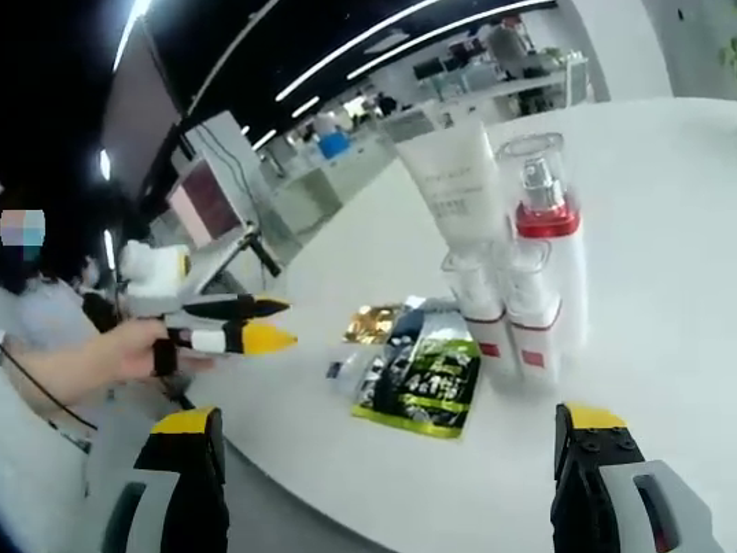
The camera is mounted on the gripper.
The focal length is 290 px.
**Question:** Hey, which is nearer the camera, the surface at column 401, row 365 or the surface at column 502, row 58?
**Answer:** surface at column 401, row 365

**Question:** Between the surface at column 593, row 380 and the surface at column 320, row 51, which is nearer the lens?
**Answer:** surface at column 593, row 380

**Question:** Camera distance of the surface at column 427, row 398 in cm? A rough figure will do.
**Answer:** 23

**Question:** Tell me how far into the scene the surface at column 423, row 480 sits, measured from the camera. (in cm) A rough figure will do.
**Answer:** 17

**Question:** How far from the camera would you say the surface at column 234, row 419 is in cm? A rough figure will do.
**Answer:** 35

